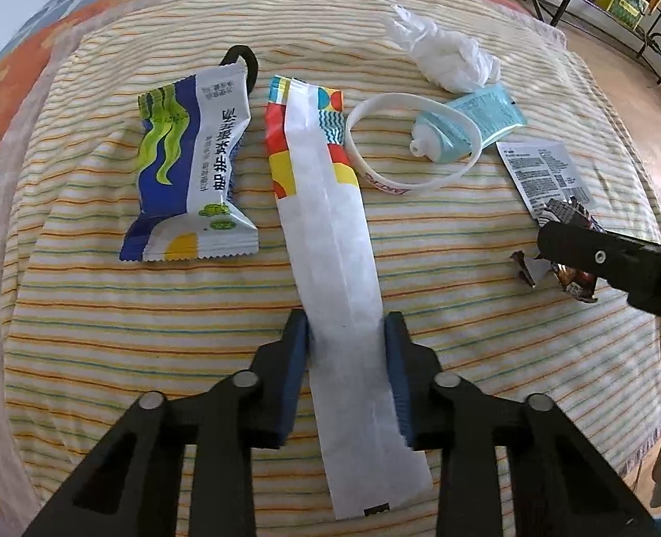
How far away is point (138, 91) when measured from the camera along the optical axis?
6.12 inches

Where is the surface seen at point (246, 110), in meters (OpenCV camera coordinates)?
(-0.040, -0.073, 0.131)

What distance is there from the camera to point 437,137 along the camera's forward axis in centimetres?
14.5

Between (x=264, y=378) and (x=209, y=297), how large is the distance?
0.190 ft

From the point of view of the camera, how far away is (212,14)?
18.5 cm

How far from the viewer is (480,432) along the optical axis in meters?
0.06

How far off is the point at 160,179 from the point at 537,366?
20.0 centimetres

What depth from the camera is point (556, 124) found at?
18.6cm

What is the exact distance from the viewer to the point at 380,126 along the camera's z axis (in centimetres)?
16.0

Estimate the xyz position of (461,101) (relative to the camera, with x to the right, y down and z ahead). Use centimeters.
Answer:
(7.9, -10.0, 16.1)

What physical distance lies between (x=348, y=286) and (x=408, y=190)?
0.203 ft

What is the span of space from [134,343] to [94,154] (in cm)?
11.0

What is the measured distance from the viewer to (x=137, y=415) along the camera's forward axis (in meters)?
0.06

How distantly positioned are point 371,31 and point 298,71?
0.266ft

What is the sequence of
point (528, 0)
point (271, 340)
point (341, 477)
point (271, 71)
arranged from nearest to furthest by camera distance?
1. point (341, 477)
2. point (271, 340)
3. point (271, 71)
4. point (528, 0)

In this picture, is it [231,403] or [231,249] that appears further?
[231,249]

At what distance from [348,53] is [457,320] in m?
0.18

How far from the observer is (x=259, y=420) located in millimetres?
69

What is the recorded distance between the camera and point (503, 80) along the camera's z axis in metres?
0.19

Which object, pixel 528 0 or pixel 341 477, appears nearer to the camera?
pixel 341 477

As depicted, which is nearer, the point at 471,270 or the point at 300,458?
the point at 300,458

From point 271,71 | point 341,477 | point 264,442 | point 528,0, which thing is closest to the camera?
point 264,442

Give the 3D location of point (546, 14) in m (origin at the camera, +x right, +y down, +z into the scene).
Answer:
(1.131, -1.308, 0.934)
